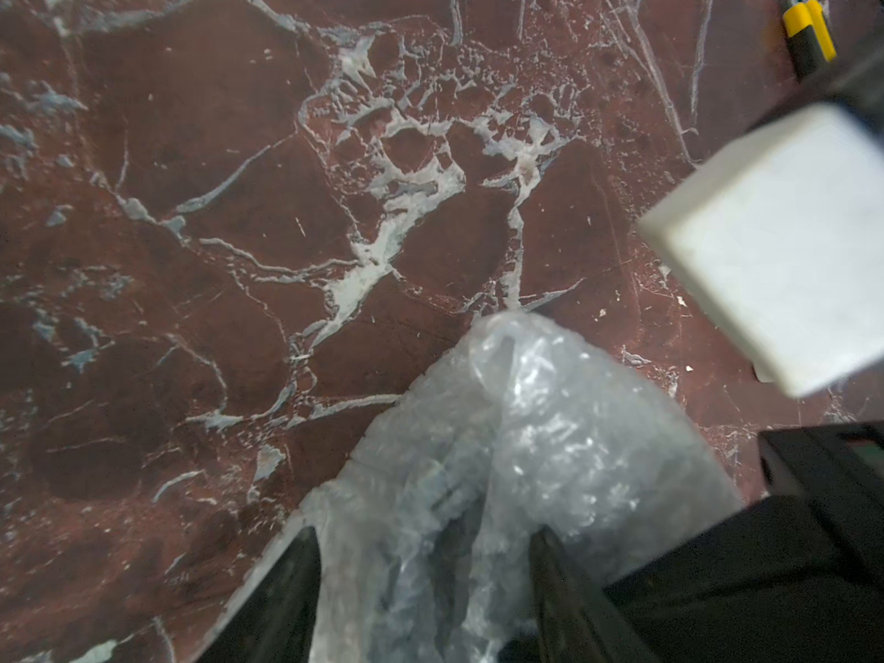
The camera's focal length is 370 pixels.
Question: What's the depth to the yellow-and-black utility knife at x=812, y=49? Tell me briefly.
Answer: Roughly 0.290m.

Question: Which way must you shift to be aligned with the yellow-and-black utility knife at x=812, y=49: left or right? Tell me briefly.
Answer: Easy: right.

Question: Quick one: in the hand's frame, is the yellow-and-black utility knife at x=812, y=49 up or down from the tool line, and how far? Answer in a sentence.
Answer: Nudge it 0.141m up.

